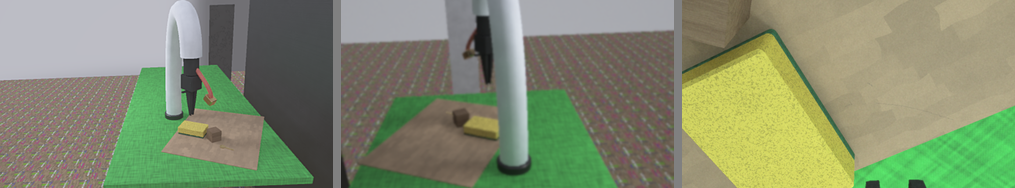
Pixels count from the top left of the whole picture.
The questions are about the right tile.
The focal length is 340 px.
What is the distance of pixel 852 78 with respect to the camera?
0.712 ft

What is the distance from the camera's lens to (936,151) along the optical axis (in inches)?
9.84

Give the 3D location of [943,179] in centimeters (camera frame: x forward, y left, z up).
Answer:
(26.4, -7.3, -6.6)

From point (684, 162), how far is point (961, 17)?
0.716 feet

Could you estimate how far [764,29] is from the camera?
0.663 feet

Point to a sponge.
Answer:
(762, 124)

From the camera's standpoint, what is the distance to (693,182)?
10.63 inches

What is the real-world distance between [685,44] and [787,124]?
3.12 inches

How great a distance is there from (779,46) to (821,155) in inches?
2.73

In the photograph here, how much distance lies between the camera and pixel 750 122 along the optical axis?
0.199 meters

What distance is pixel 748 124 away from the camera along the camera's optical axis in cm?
19.9

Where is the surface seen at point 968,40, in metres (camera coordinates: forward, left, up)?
(0.201, -0.071, 0.032)

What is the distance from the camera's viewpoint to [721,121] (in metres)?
0.199

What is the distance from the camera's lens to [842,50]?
8.16 inches
